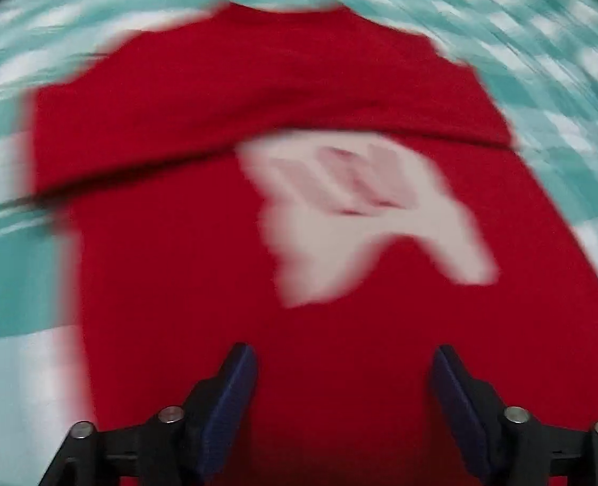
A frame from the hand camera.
1. Is the spot at pixel (304, 215) set back farther from the camera than the spot at pixel (143, 412)?
yes
2. Is the spot at pixel (219, 356) set back farther from the camera than the spot at pixel (512, 315)?
no
3. The spot at pixel (469, 327) — depth?
14 centimeters
4. distance camera the spot at pixel (224, 249)
15 centimeters
5. Given 20 centimeters, is the spot at pixel (73, 234) nearer the camera than that?
yes
